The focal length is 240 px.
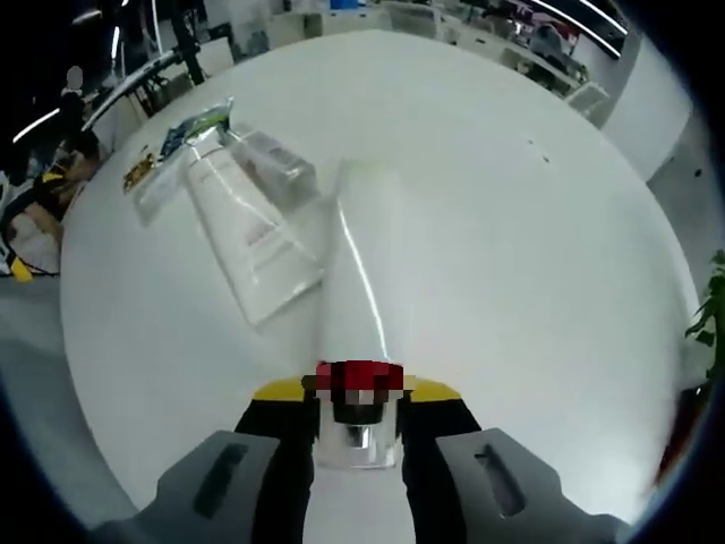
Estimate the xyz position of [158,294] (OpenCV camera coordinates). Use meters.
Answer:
(-0.162, 0.017, 0.144)

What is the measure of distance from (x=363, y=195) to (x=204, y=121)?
11.83 inches

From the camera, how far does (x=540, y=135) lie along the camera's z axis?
24.4 cm

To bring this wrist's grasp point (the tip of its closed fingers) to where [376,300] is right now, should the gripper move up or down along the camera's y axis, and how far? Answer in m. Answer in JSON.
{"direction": "up", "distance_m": 0.043}

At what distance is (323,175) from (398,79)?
0.261 metres

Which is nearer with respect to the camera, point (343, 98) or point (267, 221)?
point (267, 221)

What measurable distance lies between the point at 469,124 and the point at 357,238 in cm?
24.3

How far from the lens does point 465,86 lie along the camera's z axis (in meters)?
0.293

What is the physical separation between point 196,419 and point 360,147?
257 mm

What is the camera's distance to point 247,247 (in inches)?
5.54

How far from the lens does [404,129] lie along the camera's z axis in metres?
0.217

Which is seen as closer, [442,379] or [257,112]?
[442,379]

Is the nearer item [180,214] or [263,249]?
[263,249]

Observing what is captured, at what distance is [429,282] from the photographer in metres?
0.148

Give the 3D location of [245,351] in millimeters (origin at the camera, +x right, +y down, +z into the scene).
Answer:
(-70, 48, 130)

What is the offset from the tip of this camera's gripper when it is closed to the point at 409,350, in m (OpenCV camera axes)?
(0.018, -0.011, 0.004)

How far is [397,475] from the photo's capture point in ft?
0.330

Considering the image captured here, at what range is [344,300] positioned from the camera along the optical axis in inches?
4.25

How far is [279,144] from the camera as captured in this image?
163 millimetres

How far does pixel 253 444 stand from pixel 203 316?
11.7cm

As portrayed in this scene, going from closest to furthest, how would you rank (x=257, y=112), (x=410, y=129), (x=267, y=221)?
(x=267, y=221) → (x=410, y=129) → (x=257, y=112)

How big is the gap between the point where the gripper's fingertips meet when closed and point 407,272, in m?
0.063

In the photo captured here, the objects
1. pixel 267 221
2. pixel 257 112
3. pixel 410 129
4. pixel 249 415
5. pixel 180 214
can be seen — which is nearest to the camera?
pixel 249 415

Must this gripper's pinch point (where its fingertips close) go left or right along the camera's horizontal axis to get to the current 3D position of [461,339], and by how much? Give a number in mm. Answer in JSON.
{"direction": "right", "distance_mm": 51}

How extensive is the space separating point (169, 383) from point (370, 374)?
0.482 ft

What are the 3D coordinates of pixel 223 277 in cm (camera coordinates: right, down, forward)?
(-9.5, 0.3, 15.0)

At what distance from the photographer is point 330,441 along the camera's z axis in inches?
3.32
